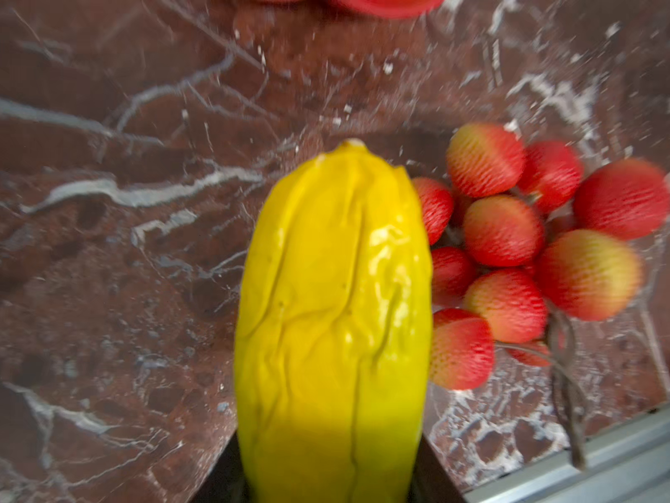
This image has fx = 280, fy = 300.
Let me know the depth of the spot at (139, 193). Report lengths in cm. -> The spot at (139, 193) sits about 16.0 centimeters away.
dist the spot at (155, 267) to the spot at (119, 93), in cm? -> Roughly 9.5 centimeters.
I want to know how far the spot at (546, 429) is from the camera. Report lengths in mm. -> 225 millimeters from the camera.
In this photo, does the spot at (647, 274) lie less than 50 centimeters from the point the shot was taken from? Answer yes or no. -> Yes.
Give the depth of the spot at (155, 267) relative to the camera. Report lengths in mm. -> Estimated at 162 millimeters.
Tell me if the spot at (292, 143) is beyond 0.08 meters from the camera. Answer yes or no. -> Yes.
